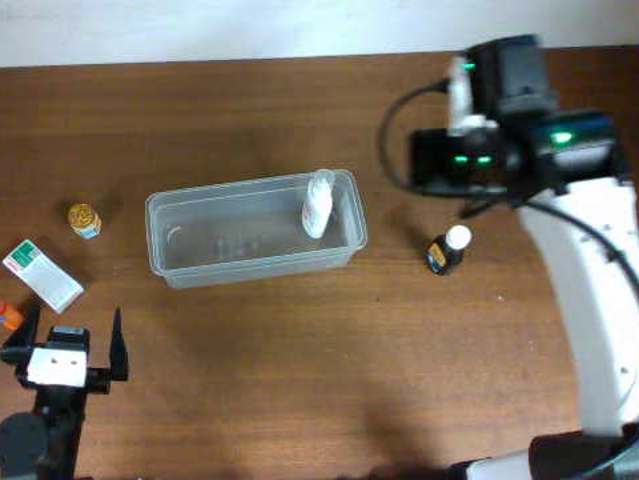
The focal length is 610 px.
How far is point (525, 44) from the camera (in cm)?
50.2
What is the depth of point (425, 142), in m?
0.63
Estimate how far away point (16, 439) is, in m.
0.59
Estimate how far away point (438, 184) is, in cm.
63.4
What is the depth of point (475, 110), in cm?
53.9
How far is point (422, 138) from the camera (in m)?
0.65
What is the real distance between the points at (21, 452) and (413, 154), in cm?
49.7
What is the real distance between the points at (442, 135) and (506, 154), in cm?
17.5
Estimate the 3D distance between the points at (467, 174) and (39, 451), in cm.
49.2
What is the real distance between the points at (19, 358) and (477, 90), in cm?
55.4
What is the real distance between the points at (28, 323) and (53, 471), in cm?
18.2
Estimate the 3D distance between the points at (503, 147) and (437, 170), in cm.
17.0
